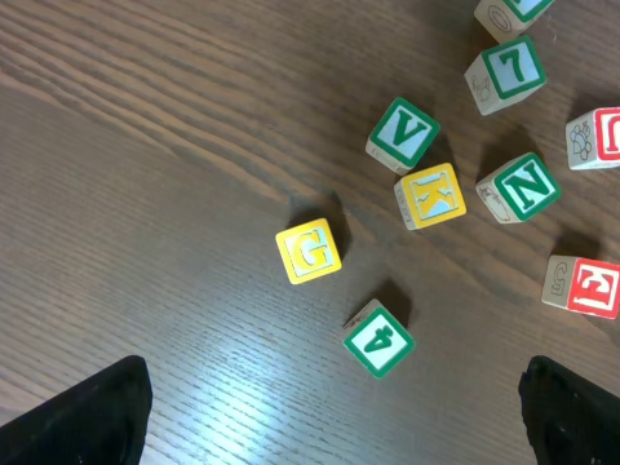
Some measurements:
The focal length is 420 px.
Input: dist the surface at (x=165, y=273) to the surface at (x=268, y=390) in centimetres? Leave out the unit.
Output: 9.8
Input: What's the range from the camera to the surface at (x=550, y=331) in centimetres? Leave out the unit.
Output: 25.4
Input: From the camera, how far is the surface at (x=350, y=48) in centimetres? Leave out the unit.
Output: 26.4
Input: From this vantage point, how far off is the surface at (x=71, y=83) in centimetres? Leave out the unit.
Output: 27.4
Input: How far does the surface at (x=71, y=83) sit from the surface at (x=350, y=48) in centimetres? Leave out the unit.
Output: 17.9
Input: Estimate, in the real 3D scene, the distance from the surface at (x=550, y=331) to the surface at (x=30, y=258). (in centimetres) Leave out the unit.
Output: 33.2
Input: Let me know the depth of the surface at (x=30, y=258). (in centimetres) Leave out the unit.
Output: 27.4
